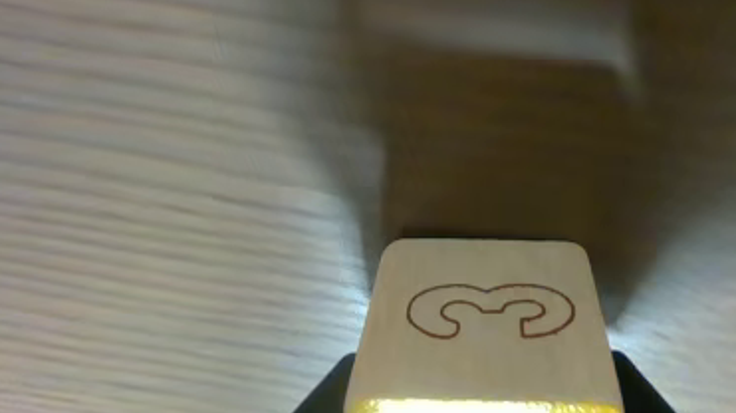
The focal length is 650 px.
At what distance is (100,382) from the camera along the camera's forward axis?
13.5cm

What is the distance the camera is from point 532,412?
69mm

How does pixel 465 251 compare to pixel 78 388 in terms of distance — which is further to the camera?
pixel 78 388

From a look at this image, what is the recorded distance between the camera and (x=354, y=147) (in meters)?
0.087

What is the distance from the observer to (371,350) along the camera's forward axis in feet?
0.255

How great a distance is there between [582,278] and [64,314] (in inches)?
3.59

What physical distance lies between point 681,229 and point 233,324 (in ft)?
0.245

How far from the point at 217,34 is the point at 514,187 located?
4.2cm

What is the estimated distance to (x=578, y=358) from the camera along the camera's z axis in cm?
7.2

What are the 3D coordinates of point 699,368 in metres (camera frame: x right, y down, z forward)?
(0.054, 0.026, 0.099)

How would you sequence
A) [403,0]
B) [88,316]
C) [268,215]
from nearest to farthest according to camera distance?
[403,0] → [268,215] → [88,316]

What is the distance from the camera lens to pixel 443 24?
73mm

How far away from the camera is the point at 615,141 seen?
0.253 feet

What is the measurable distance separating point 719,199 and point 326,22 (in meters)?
0.055

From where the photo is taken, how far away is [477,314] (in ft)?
0.261

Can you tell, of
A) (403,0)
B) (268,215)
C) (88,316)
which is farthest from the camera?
(88,316)

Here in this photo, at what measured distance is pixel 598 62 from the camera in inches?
2.81

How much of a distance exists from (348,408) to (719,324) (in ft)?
0.192

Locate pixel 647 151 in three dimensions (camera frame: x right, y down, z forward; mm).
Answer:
(35, -7, 77)

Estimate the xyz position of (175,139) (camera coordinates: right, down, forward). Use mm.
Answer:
(-26, -9, 93)

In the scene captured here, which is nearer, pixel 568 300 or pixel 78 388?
pixel 568 300

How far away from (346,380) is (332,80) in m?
0.038

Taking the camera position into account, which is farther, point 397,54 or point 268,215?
point 268,215
